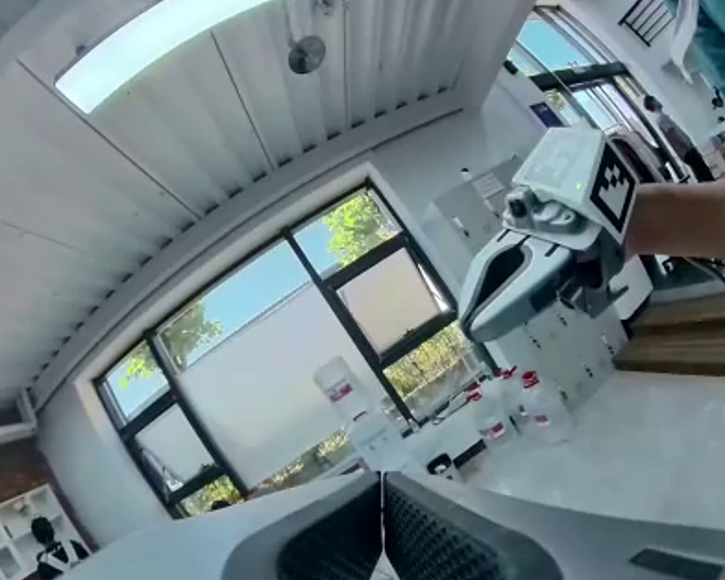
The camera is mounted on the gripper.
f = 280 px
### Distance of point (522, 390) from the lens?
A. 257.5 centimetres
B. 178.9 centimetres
B

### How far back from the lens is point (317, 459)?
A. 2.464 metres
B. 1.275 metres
A

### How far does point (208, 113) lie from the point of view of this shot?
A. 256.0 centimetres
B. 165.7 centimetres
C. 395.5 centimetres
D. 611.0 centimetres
B

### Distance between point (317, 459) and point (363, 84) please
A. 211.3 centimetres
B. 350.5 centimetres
B

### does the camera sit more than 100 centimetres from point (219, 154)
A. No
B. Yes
B

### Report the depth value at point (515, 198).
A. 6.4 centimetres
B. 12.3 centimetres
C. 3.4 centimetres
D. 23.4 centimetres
D

